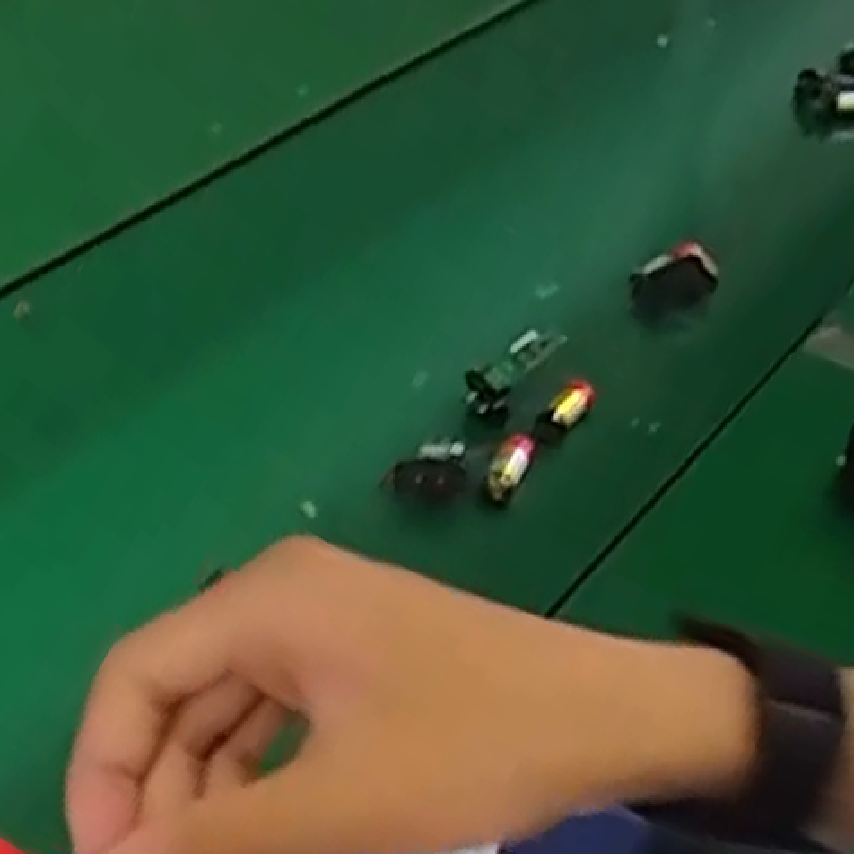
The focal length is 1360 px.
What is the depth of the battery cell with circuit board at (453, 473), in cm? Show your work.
Endpoints: (386, 477), (533, 464)
Physical span ≈ 6.9 cm
Apparent span = √((533 - 386)² + (477 - 464)²) = 148 px
Distance = focal length · physical span / apparent span = 1360 · 6.9 / 148 = 63.4 cm
